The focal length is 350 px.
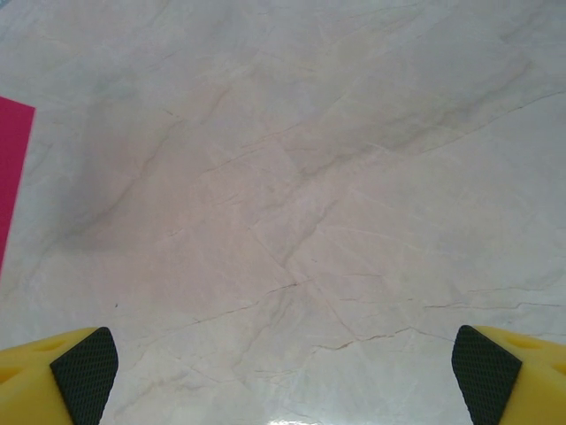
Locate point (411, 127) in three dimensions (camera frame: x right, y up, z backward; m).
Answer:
(0.087, 0.057, -0.228)

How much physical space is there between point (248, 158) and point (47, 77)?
0.331 metres

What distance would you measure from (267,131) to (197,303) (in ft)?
0.510

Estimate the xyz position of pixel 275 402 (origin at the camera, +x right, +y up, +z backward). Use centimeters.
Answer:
(-0.3, -14.0, -25.6)

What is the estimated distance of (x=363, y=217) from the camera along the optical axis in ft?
0.778

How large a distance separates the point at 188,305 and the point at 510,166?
0.258 metres

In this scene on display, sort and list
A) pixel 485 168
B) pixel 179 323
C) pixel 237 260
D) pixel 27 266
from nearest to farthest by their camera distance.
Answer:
pixel 485 168 < pixel 237 260 < pixel 179 323 < pixel 27 266

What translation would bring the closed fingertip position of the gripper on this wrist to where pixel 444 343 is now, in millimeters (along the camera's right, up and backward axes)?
(99, -43, -116)

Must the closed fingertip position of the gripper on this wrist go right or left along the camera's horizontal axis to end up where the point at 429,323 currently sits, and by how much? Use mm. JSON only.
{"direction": "right", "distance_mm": 91}

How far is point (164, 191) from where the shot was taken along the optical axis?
0.325 metres

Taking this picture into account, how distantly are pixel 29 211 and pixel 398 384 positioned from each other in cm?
45.2

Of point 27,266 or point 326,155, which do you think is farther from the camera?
point 27,266

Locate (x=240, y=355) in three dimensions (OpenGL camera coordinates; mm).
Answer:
(-31, -112, -273)

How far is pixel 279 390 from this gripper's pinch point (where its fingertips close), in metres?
0.188

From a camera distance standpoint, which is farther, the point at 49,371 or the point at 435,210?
the point at 435,210

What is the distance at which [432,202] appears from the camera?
0.218 metres

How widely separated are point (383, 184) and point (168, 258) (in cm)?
19.9

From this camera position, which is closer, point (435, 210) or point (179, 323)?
point (435, 210)

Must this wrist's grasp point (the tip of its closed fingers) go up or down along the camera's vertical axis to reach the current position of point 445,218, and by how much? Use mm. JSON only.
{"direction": "up", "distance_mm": 32}

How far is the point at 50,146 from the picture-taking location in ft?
1.369

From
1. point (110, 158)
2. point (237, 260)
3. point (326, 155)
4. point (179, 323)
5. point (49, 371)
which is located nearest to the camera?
point (49, 371)

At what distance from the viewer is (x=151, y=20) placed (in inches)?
13.86

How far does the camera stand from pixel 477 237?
8.08 inches

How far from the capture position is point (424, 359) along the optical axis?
0.699ft

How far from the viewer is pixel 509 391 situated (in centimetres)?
7.1

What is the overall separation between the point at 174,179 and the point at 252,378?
0.184m

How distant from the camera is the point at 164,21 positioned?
1.126ft
